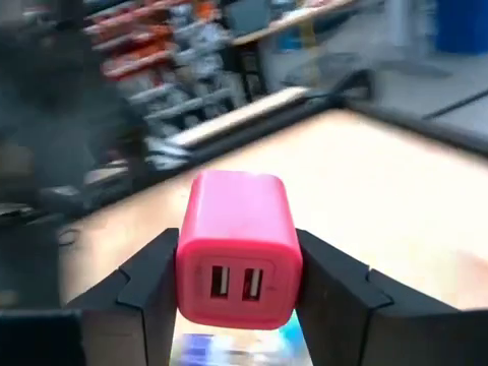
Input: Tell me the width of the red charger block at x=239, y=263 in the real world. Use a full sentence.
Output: The real width of the red charger block at x=239, y=263 is roughly 3.0 centimeters.
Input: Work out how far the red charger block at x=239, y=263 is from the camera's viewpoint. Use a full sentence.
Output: Measured from the camera, the red charger block at x=239, y=263 is 8.2 centimeters away.
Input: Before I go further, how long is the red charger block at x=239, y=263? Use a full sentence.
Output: Tip to tip, the red charger block at x=239, y=263 measures about 4.9 centimeters.
